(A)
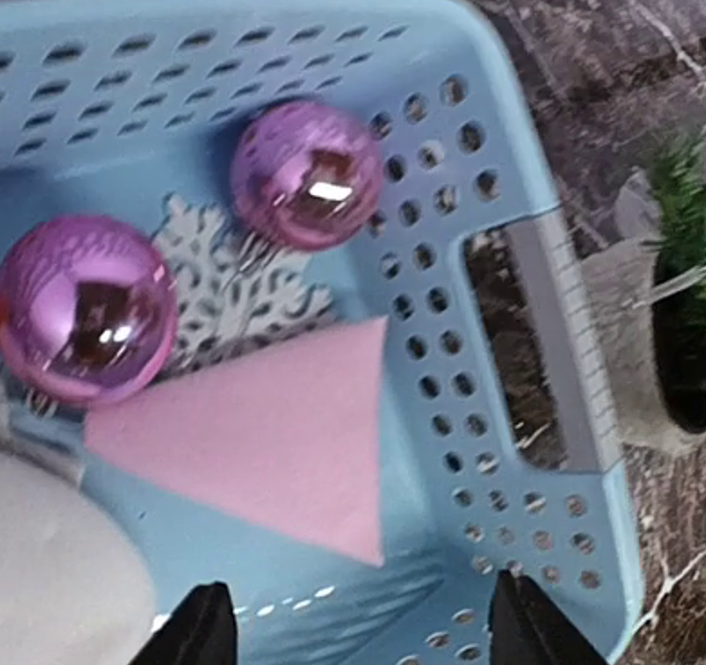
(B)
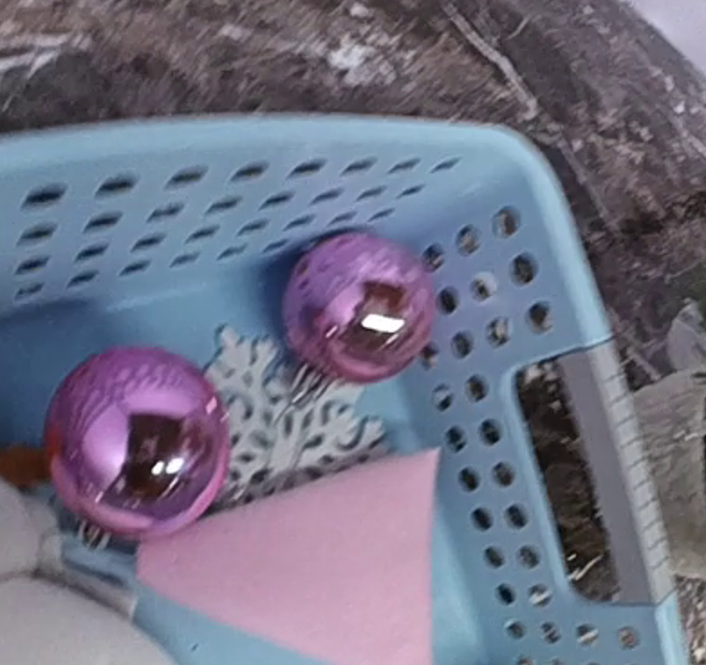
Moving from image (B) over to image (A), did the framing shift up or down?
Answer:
down
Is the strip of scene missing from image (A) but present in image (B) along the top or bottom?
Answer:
top
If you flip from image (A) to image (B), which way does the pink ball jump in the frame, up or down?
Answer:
down
